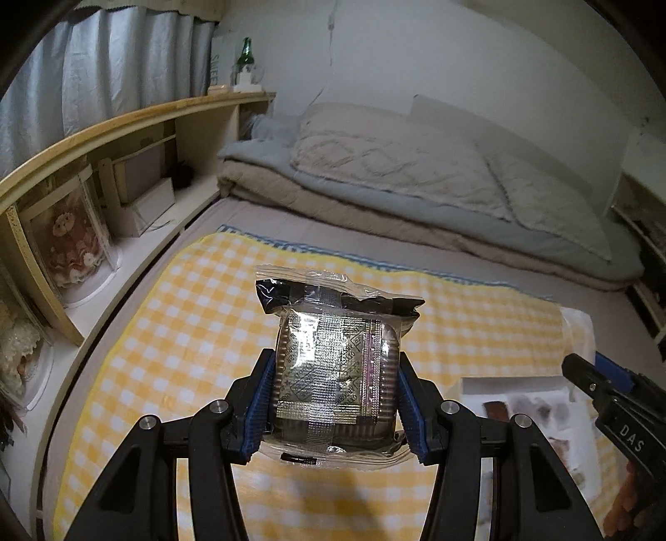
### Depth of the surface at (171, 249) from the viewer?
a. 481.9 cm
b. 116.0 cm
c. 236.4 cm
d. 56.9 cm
d.

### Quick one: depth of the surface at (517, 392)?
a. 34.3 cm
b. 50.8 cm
a.

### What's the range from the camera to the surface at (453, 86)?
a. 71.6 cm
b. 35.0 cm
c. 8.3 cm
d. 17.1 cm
a.

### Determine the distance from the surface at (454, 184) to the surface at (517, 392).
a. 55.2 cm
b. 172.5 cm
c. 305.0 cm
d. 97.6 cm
a.

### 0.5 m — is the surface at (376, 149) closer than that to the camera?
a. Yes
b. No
b.

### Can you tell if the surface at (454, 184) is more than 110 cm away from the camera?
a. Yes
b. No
b.

